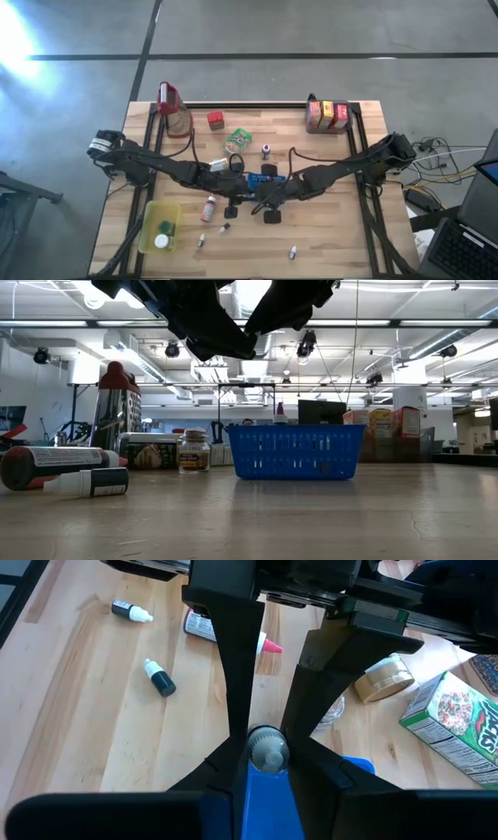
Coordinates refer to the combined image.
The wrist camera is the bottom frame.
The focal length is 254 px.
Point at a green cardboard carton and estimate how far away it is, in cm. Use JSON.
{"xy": [448, 719], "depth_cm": 26.7}
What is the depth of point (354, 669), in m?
0.10
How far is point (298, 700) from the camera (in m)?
0.12
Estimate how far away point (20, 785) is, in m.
0.22
